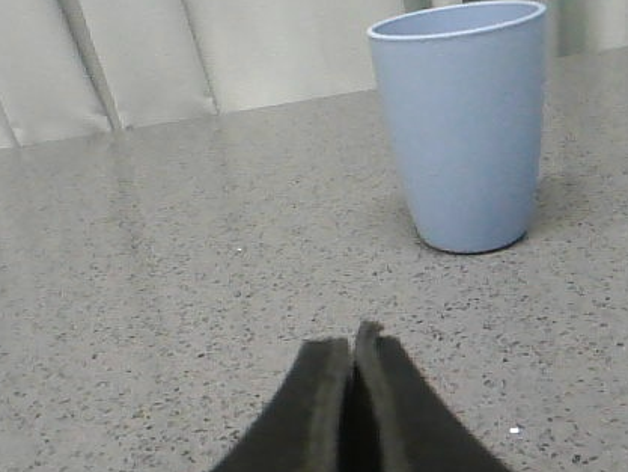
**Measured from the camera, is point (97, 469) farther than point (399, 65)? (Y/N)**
N.

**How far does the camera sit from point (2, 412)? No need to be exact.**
291 millimetres.

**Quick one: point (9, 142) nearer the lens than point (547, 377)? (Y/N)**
N.

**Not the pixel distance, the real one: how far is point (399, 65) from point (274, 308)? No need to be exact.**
118 millimetres.

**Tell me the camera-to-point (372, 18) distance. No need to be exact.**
642 millimetres.

